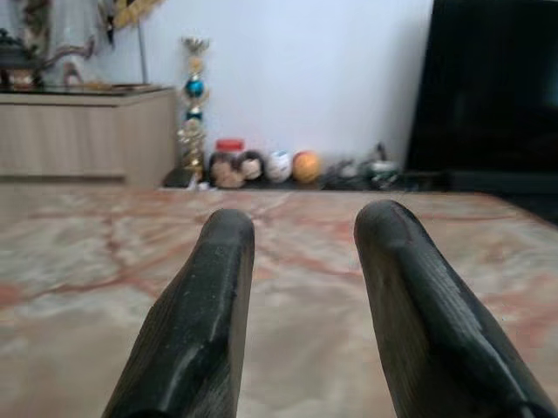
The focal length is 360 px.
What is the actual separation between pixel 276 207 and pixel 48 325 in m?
0.39

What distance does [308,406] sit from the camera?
0.26 m

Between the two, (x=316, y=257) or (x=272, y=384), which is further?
(x=316, y=257)

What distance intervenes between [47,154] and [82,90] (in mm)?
178

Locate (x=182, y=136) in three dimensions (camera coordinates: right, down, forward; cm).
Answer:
(-35.3, -25.6, 124.0)

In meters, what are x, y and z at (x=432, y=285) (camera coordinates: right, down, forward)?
(0.027, 0.014, 0.065)

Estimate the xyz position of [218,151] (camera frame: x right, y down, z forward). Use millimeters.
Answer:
(-221, -199, 1209)

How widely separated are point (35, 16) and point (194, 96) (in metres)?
0.49

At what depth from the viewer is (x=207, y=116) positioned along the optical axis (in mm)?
1319

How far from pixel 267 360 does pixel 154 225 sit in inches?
12.93

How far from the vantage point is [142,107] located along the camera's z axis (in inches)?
34.62

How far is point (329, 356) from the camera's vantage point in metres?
0.30

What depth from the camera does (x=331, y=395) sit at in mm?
266

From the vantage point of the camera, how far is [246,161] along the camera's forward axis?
1.29m

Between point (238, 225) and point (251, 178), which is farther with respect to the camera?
point (251, 178)

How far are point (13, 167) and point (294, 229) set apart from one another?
0.66 meters

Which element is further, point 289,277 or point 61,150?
point 61,150

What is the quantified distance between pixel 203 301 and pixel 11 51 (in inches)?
39.54

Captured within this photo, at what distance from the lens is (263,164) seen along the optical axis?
53.03 inches

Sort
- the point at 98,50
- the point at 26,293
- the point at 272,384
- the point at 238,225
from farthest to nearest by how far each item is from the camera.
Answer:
the point at 98,50 → the point at 26,293 → the point at 272,384 → the point at 238,225

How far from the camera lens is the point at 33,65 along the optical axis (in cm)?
80.0

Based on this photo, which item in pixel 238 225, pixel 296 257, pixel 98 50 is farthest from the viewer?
pixel 98 50

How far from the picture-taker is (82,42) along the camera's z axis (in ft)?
3.21
